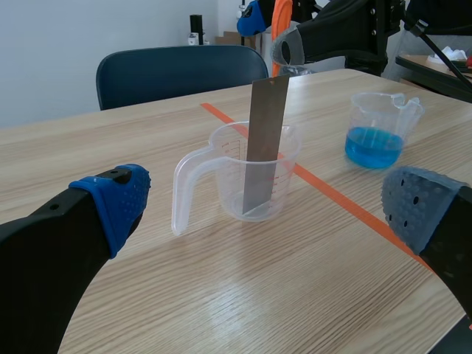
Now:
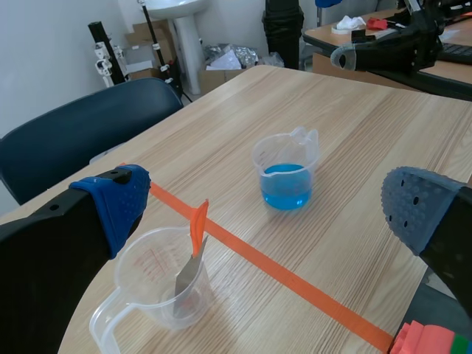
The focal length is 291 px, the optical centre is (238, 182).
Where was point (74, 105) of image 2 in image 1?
[175, 49]
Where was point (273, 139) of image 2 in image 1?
[373, 96]
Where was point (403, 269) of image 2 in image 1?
out of view
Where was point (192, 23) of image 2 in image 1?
hidden
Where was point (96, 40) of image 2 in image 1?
[192, 30]
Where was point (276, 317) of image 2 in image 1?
[350, 241]
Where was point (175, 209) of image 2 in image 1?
hidden
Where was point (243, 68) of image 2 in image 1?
hidden
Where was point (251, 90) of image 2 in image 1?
[339, 83]
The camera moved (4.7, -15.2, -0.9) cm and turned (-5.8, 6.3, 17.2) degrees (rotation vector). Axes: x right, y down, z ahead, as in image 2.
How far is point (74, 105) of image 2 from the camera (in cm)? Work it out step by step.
In image 1: (175, 49)
Lens distortion: small
Without the rotation = (175, 49) rotated by (5.8, -6.3, -17.2) degrees = (92, 38)
Shift in y = 38 - 105 = -67 px
Pixels from centre = 38 - 182 = -144 px
Depth = (focal length * move down - pixels from centre * move ahead) / shift = (291 * (-15.2) - (-144) * (-0.9)) / (-67) = (-4423.2 - 129.6) / (-67) = -4552.8 / (-67) = 68.0 cm
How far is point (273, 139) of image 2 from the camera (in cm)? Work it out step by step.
In image 1: (373, 96)
Lens distortion: small
Without the rotation = (373, 96) rotated by (5.8, -6.3, -17.2) degrees = (306, 35)
Shift in y = 35 - 139 = -104 px
Pixels from centre = 35 - 182 = -147 px
Depth = (focal length * move down - pixels from centre * move ahead) / shift = (291 * (-15.2) - (-147) * (-0.9)) / (-104) = (-4423.2 - 132.3) / (-104) = -4555.5 / (-104) = 43.8 cm
